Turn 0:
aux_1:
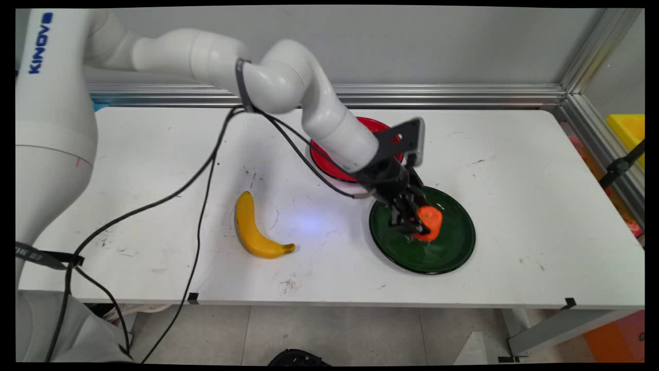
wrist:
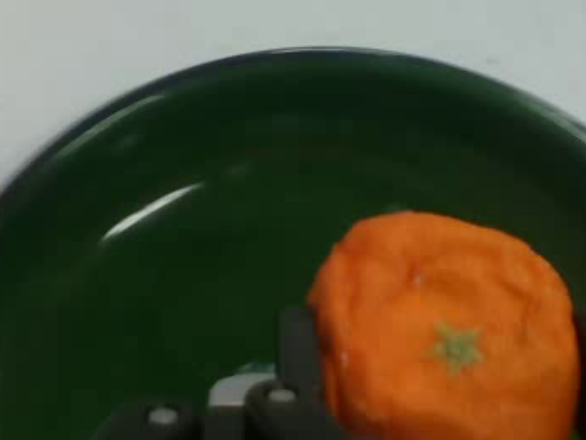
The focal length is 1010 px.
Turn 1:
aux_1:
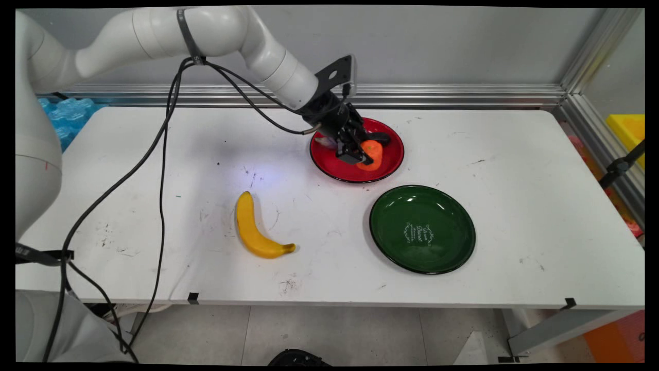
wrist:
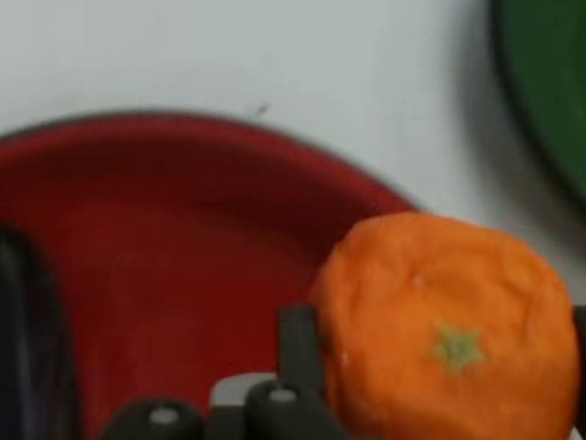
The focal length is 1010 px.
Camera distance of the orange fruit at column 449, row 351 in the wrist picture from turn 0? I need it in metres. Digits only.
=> 0.162
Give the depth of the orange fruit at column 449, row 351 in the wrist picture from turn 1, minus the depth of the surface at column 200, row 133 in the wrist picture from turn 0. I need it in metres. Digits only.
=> -0.148
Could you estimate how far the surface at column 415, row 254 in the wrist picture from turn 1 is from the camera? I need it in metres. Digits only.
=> 0.175
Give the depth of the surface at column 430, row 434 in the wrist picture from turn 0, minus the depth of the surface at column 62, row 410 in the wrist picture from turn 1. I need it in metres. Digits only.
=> -0.129
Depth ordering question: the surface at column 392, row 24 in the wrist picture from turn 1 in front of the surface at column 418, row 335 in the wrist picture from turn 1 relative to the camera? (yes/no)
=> No.
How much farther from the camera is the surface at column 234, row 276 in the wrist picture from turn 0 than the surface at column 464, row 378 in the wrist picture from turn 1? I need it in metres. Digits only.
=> 0.147
